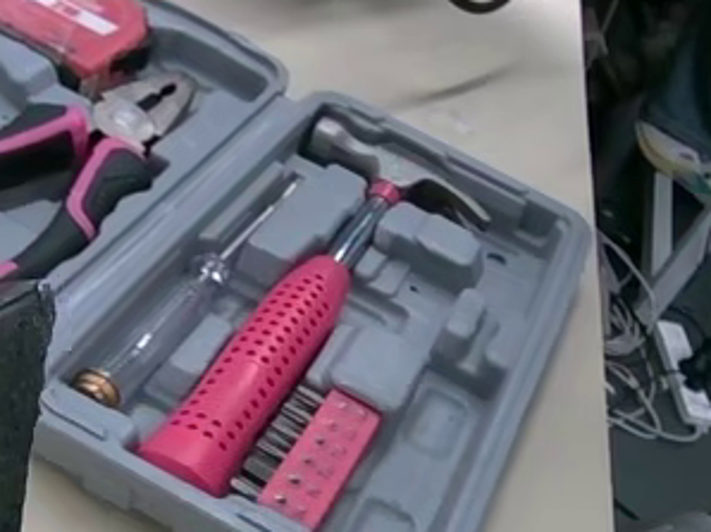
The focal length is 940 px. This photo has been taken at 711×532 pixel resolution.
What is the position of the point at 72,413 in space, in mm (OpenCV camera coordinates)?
(-69, 36, 224)

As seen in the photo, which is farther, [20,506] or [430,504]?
[430,504]

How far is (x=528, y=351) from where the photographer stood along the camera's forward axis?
11.78 inches

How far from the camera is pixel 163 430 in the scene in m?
0.229

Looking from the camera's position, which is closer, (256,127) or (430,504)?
(430,504)

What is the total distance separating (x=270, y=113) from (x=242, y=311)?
0.333ft

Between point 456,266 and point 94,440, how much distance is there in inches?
5.64

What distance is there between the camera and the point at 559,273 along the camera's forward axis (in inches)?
13.25

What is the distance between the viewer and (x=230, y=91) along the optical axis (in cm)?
36.8

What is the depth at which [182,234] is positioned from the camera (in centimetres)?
28.4

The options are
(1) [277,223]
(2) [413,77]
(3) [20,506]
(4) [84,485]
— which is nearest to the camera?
(3) [20,506]

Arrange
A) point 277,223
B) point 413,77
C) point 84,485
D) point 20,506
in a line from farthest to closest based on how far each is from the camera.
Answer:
1. point 413,77
2. point 277,223
3. point 84,485
4. point 20,506

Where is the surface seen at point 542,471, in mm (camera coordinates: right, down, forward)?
(57, 62, 279)

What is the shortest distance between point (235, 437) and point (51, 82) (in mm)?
159

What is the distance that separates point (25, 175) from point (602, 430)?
0.654 feet

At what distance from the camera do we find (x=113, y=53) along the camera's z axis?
0.333 m

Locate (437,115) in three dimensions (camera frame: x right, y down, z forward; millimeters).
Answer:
(37, -67, 436)

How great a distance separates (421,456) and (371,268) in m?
0.080

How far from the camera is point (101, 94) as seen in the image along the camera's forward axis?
33.3 cm

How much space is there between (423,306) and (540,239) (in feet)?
0.223

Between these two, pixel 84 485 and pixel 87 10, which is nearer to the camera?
pixel 84 485

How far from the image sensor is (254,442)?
24.5 cm

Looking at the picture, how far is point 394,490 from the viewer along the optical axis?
0.244 m
